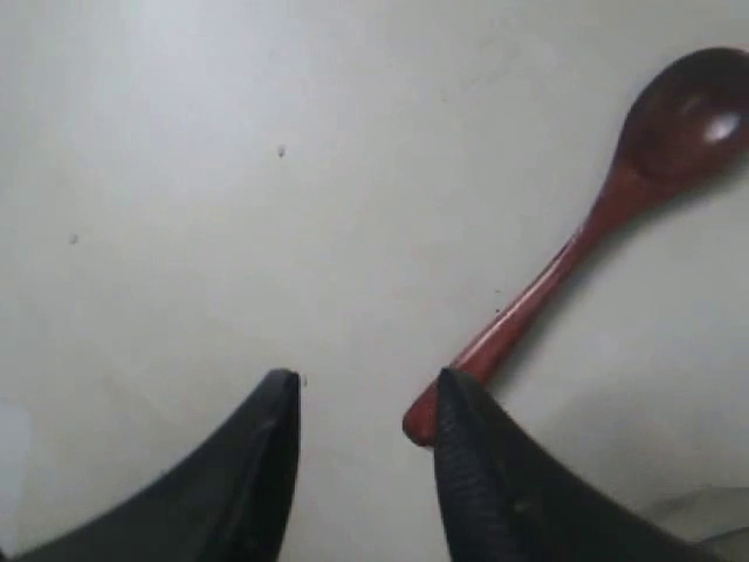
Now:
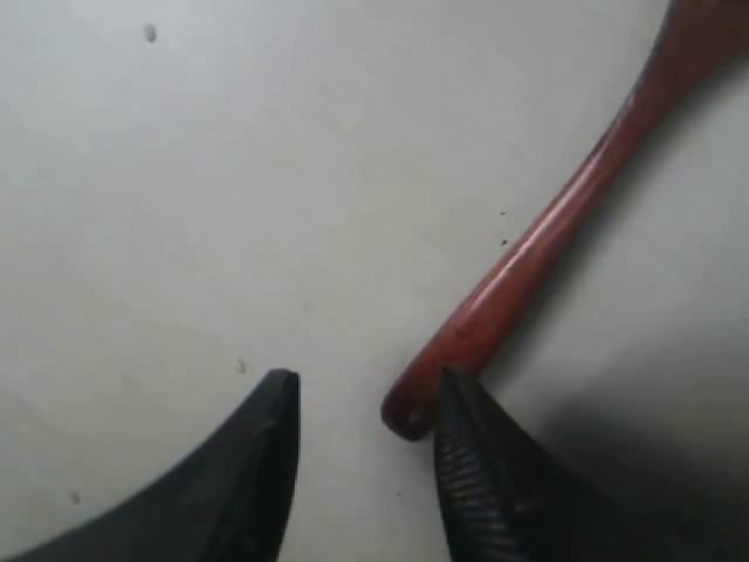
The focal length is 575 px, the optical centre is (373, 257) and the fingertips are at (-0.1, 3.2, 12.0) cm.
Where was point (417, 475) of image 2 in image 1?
[426, 478]
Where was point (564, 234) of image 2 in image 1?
[536, 307]
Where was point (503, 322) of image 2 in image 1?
[494, 362]
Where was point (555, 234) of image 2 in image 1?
[530, 306]
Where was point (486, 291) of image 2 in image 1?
[483, 340]
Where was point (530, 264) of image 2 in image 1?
[513, 324]
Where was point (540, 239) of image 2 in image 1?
[520, 308]
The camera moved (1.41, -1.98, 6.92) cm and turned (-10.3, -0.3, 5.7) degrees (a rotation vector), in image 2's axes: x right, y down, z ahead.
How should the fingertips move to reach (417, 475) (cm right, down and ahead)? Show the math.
Same point in image 1: (426, 478)
Lens distortion: small
Corrected for the turn = (426, 478) rotated by (10.3, 0.3, -5.7) degrees = (442, 360)
Parallax in y = 360 - 475 = -115 px
Pixels from centre = 360 - 257 = 103 px
Depth = (focal length * move down - pixels from centre * move ahead) / parallax = (575 * (-1.98) - 103 * 6.92) / (-115) = (-1138.5 - 712.76) / (-115) = -1851.26 / (-115) = 16.1 cm
Right of the camera = (x - centre x) * depth / focal length = (417 - 373) * 16.1 / 575 = 1.2 cm
Down from the camera = (y - centre y) * depth / focal length = (475 - 257) * 16.1 / 575 = 6.1 cm
Offset = (right, down, depth) - fingertips = (1.2, 6.1, 16.1) - (-0.1, 3.2, 12.0) = (1.3, 2.9, 4.1) cm
Would the fingertips close on that exact spot? no
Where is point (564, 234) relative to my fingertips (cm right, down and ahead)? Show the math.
Same point in image 1: (536, 307)
Lens distortion: small
Corrected for the turn = (536, 307) rotated by (10.3, 0.3, -5.7) degrees = (539, 187)
Parallax in y = 187 - 234 = -47 px
Pixels from centre = 187 - 257 = -70 px
Depth = (focal length * move down - pixels from centre * move ahead) / parallax = (575 * (-1.98) - (-70) * 6.92) / (-47) = (-1138.5 - (-484.4)) / (-47) = -654.1 / (-47) = 13.9 cm
Right of the camera = (x - centre x) * depth / focal length = (564 - 373) * 13.9 / 575 = 4.6 cm
Down from the camera = (y - centre y) * depth / focal length = (234 - 257) * 13.9 / 575 = -0.6 cm
Offset = (right, down, depth) - fingertips = (4.6, -0.6, 13.9) - (-0.1, 3.2, 12.0) = (4.7, -3.8, 1.9) cm
Would the fingertips close on that exact spot? no
